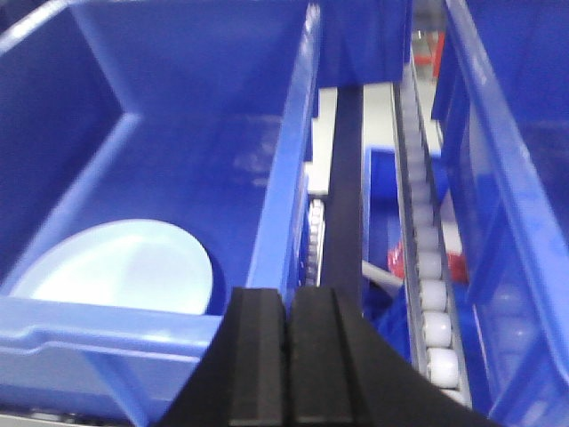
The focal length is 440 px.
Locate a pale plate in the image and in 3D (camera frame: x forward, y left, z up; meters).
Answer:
(121, 266), at (0.465, 0.171, -0.070)

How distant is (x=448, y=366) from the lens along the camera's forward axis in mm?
363

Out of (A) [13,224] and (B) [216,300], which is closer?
(B) [216,300]

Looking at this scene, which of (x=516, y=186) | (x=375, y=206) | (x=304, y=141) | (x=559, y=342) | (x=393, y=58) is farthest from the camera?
(x=375, y=206)

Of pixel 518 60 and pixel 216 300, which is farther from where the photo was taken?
pixel 518 60

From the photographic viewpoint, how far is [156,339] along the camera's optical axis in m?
0.204

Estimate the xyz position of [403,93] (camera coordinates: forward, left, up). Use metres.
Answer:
(0.668, -0.180, 0.160)

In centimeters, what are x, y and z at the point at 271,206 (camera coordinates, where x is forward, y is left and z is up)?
(26.2, 0.7, -0.4)

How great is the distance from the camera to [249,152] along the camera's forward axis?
588 mm

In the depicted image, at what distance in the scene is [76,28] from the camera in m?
0.591

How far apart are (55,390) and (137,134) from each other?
393 millimetres

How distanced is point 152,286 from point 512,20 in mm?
493

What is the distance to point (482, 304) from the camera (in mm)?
362

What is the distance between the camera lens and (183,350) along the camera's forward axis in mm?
203

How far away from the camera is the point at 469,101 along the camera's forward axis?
40.0cm

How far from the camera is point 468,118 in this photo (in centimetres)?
41.5

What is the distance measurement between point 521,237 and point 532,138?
36.9cm

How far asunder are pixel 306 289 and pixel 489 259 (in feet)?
0.878

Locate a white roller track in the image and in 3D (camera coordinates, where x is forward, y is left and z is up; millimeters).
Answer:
[427, 266], at (438, -142, -66)
